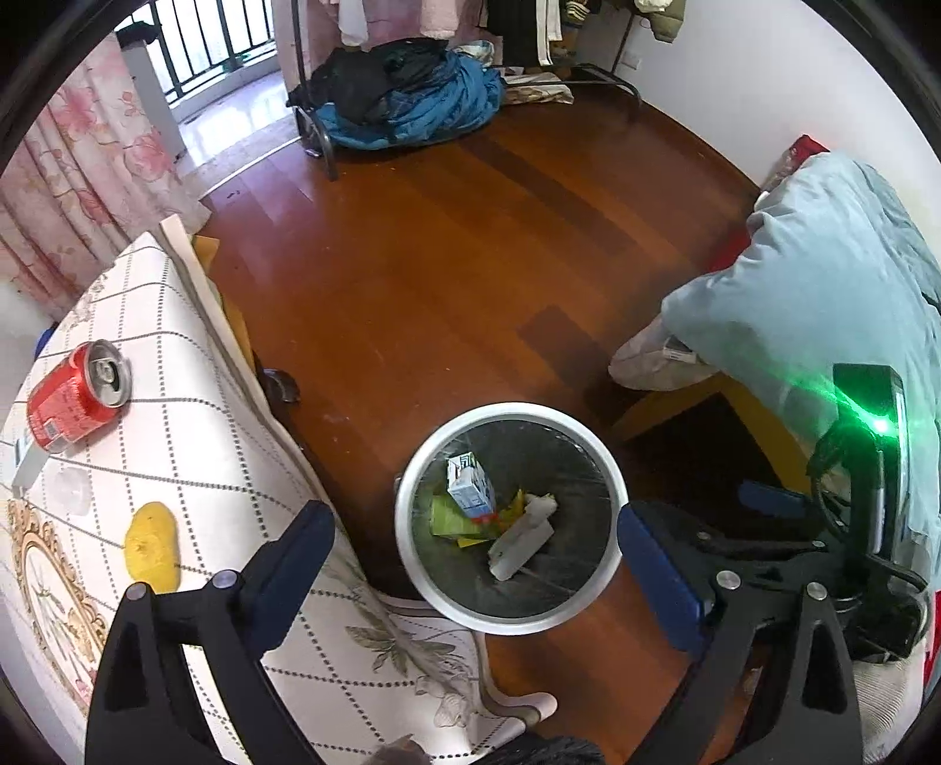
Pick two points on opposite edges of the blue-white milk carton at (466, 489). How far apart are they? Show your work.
Actual size ≈ 4.8 cm
Edges: (452, 498), (487, 478)
Size in the image = √((487 − 452)² + (498 − 478)²) = 40 px
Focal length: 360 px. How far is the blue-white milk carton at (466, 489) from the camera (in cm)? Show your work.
Depth = focal length × actual size ÷ size in the image = 360 × 4.8 ÷ 40 = 43.2 cm
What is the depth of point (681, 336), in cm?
31.6
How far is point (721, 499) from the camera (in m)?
0.649
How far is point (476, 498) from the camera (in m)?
0.416
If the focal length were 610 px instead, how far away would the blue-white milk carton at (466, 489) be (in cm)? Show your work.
Depth = focal length × actual size ÷ size in the image = 610 × 4.8 ÷ 40 = 73.2 cm
